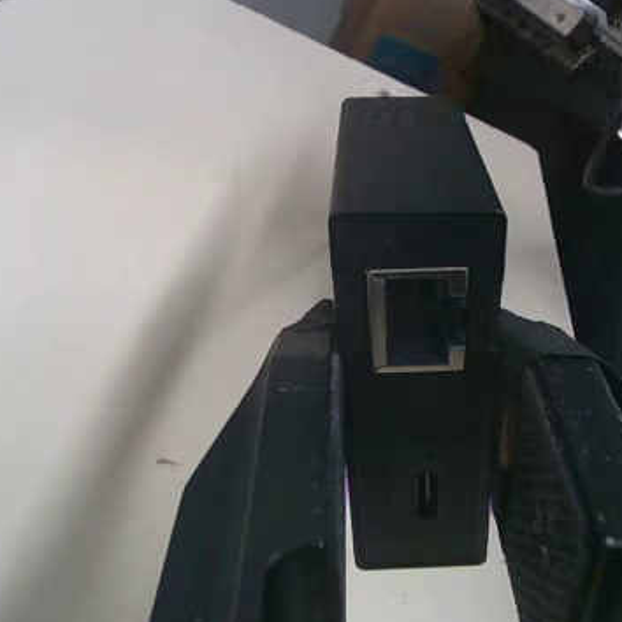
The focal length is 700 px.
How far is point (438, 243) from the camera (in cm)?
7.8
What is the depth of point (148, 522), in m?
0.187
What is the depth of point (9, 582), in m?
0.159
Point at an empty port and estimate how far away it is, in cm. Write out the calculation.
Location: (420, 322)
Endpoints: (369, 320), (466, 320)
Size in pixels = 466 − 369 = 97 px
True size ≈ 1.1 cm
Distance = focal length × true size ÷ size in pixels = 700 × 1.1 ÷ 97 = 7.9 cm
